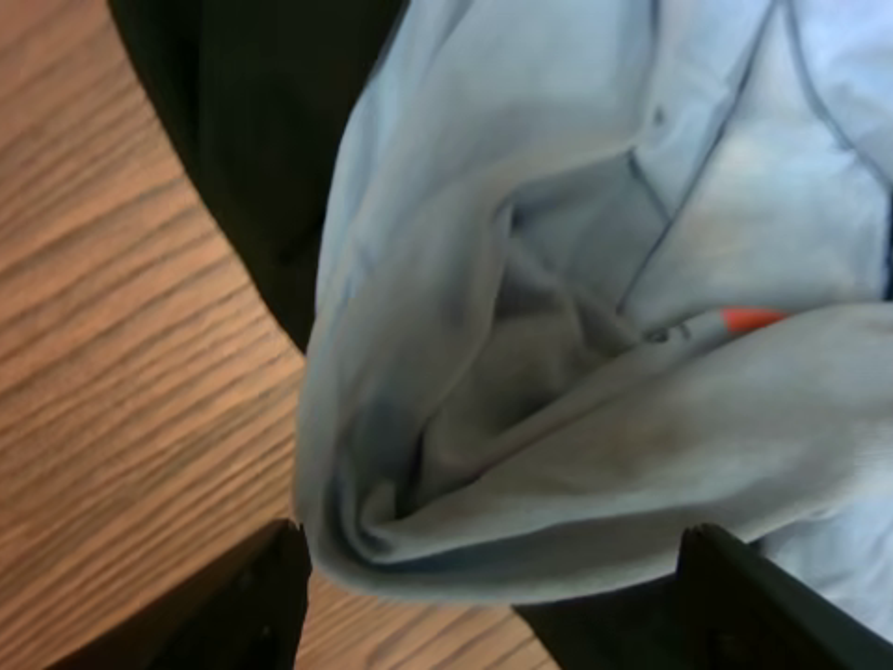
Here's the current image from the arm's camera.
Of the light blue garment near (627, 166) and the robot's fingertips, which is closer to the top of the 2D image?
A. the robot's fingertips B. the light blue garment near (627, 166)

B

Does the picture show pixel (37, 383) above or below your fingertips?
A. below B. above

B

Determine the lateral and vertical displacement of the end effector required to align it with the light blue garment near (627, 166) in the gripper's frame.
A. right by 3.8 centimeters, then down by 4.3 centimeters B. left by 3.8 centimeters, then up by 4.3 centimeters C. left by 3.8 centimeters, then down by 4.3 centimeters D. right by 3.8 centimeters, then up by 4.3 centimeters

D

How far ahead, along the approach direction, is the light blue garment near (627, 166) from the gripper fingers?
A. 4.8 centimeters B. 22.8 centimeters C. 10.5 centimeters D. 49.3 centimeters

C

